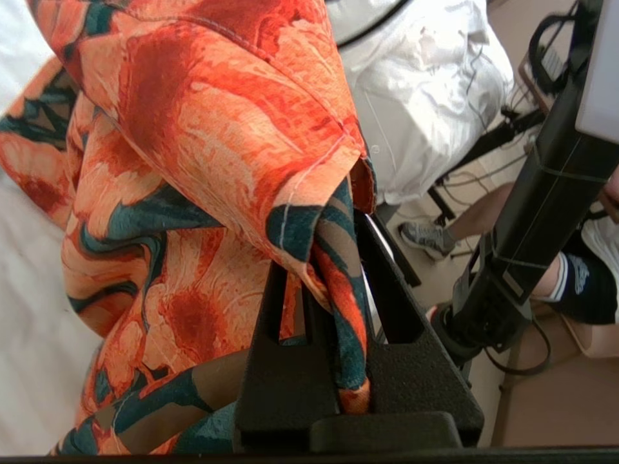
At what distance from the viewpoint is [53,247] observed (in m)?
0.377

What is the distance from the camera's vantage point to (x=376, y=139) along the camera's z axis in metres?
1.152

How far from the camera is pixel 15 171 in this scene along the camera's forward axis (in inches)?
13.76

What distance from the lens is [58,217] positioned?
373mm

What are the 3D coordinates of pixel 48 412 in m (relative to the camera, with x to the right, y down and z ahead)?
(-0.218, 0.150, 0.332)

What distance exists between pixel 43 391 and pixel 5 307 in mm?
79

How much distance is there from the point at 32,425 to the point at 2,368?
0.173 feet

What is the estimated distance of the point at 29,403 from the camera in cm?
32.5

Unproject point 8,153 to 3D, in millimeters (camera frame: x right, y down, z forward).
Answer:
(-253, -67, 338)

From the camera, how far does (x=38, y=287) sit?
14.16 inches

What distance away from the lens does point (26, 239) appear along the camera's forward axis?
36.5 centimetres

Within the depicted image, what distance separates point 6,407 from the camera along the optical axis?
1.036 feet

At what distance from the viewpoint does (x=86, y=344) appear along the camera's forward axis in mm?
358

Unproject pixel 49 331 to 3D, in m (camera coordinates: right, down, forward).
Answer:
(-0.225, 0.086, 0.347)
